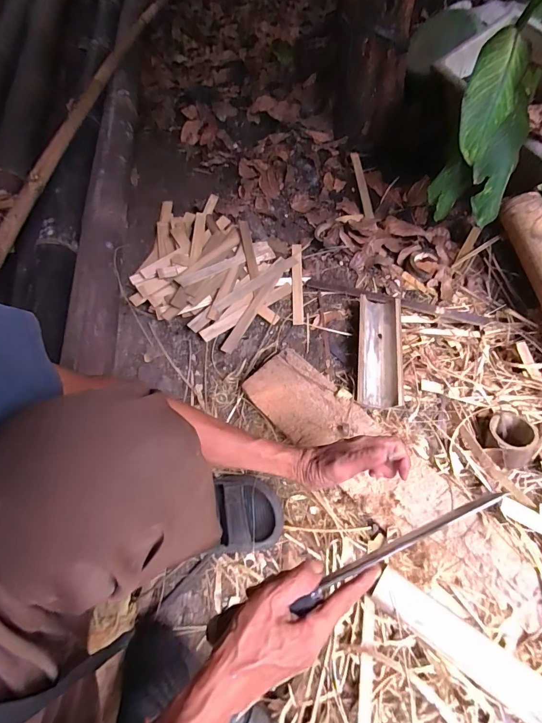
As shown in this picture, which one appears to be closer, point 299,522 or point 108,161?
point 299,522

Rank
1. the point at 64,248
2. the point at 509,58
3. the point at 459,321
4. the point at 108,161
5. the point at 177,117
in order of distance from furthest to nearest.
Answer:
1. the point at 177,117
2. the point at 108,161
3. the point at 64,248
4. the point at 459,321
5. the point at 509,58

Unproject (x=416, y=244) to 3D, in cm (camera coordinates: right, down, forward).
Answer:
(34.8, -28.4, 79.3)

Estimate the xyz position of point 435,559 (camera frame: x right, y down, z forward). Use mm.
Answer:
(234, 271, 531)

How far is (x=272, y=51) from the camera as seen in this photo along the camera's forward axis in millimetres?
1319

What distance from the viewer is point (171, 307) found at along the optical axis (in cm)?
76.1

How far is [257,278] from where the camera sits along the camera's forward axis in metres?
0.793

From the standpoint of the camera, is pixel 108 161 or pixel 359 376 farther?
pixel 108 161

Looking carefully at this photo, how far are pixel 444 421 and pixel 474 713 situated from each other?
359 millimetres

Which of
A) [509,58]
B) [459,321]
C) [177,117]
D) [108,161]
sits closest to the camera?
[509,58]

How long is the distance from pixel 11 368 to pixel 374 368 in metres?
0.557

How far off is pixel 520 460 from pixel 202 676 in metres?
0.550

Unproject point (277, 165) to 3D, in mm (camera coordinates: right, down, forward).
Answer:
(20, -583, 984)

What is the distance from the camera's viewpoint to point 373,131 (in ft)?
3.179

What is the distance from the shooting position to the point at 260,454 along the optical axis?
17.38 inches

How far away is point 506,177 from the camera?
0.597 m

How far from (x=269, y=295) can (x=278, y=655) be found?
0.594m

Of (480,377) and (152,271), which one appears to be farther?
(152,271)

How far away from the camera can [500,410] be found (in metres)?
0.618

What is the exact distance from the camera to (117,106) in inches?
42.53

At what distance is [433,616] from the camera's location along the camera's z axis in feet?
1.676

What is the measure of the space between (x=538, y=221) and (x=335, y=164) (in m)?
0.568

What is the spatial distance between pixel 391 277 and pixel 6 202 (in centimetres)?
85.7
